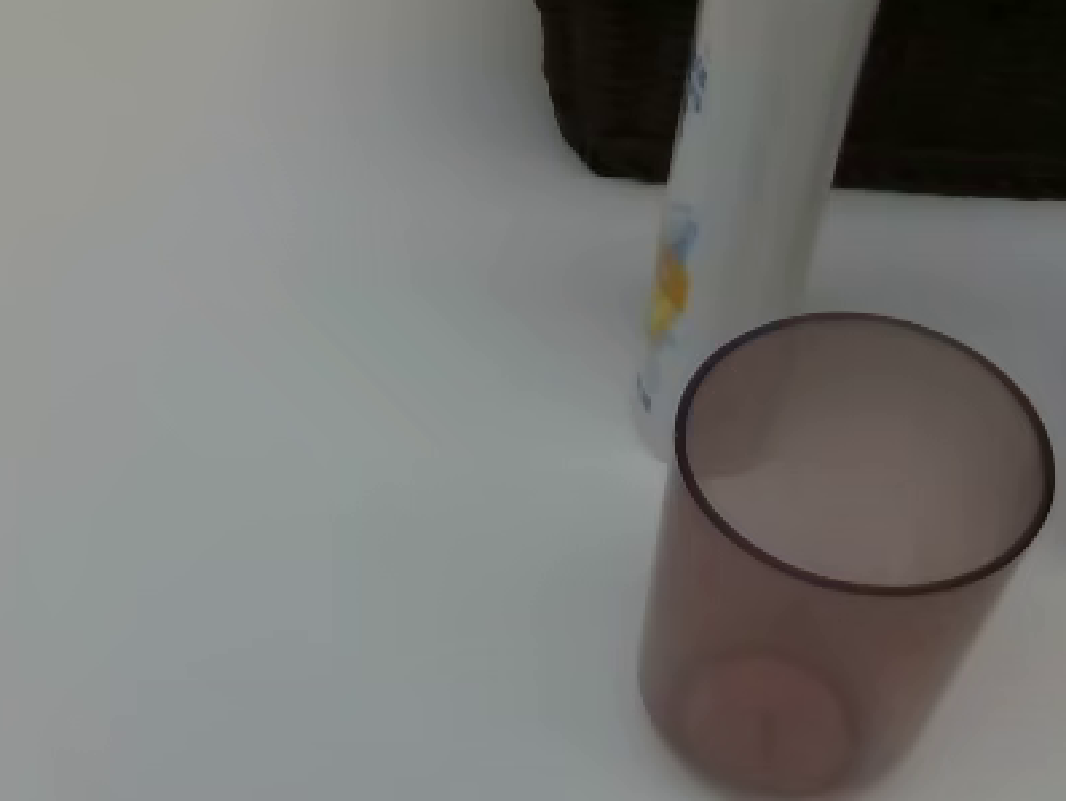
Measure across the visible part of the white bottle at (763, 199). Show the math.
Physical size: about 3.8 cm
Endpoints: (668, 183), (824, 210)
Apparent size = sqrt((824 - 668)^2 + (210 - 183)^2) = 158 px
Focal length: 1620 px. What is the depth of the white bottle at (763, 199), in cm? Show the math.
Depth = focal length * physical size / apparent size = 1620 * 3.8 / 158 = 39.0 cm
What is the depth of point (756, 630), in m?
0.333
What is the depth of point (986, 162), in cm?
48.3
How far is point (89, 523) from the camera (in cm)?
44.0
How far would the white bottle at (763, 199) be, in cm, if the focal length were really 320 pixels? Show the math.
Depth = focal length * physical size / apparent size = 320 * 3.8 / 158 = 7.7 cm
